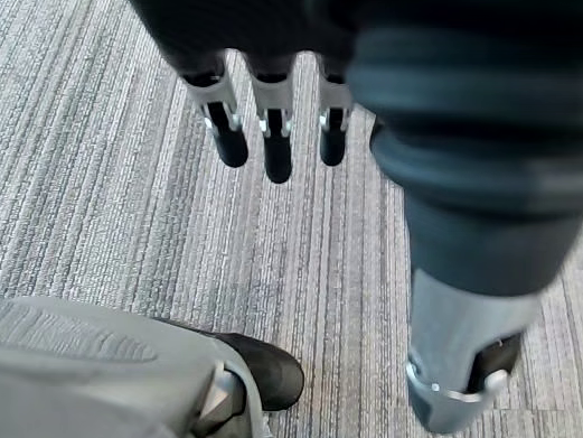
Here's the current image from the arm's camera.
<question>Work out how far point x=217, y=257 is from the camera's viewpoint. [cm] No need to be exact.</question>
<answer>Roughly 40 cm from the viewpoint.</answer>
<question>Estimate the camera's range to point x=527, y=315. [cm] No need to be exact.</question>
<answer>That's 6 cm.</answer>
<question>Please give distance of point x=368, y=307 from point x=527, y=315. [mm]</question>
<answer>I'd say 364 mm.</answer>
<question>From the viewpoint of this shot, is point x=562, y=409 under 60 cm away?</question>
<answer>Yes</answer>
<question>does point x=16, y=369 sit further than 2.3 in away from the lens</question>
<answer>Yes</answer>
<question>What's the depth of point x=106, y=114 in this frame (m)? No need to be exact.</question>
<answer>0.44 m or so.</answer>
